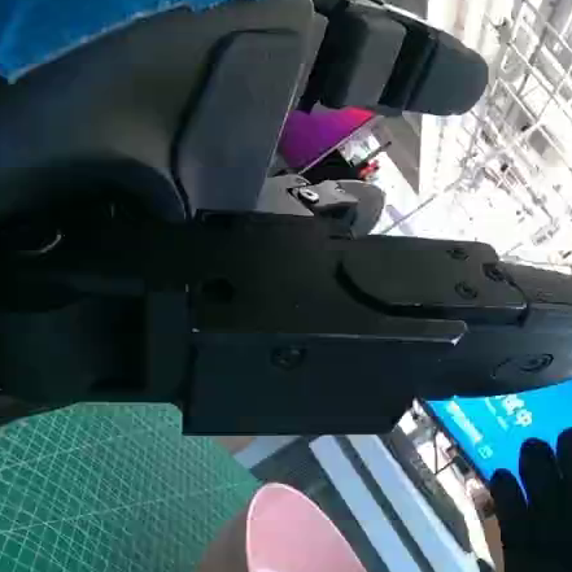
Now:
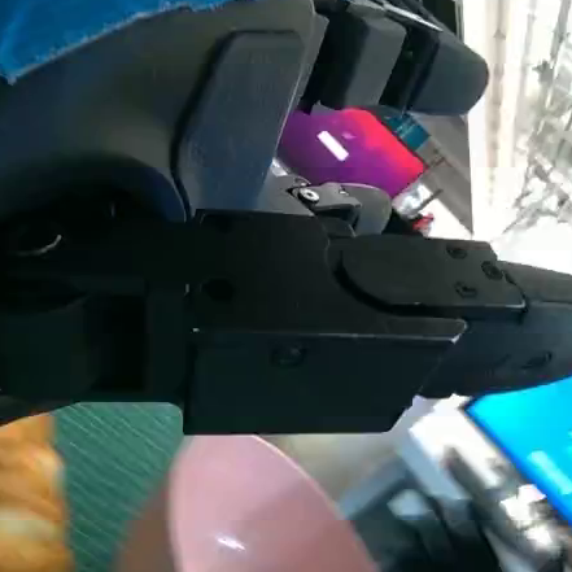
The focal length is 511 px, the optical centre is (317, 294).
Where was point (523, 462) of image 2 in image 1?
[440, 412]
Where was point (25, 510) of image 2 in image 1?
out of view
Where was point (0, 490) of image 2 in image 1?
out of view
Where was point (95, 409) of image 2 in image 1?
out of view
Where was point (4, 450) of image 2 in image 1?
out of view
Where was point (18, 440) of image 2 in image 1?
out of view
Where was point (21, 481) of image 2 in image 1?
out of view
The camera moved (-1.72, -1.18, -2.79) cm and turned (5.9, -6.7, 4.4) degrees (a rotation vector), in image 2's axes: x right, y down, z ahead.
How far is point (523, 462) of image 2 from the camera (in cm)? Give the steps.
Match in image 1: (440, 412)
Lens distortion: small
Corrected for the turn = (440, 412) rotated by (-5.9, 6.7, -4.4) degrees = (522, 462)
Shift in x = 522 − 523 = -1 px, too small to triangulate
Estimated depth ≈ 113.3 cm
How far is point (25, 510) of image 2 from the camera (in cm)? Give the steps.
Match in image 1: out of view, so can't triangulate
Estimated depth ≈ 22.5 cm
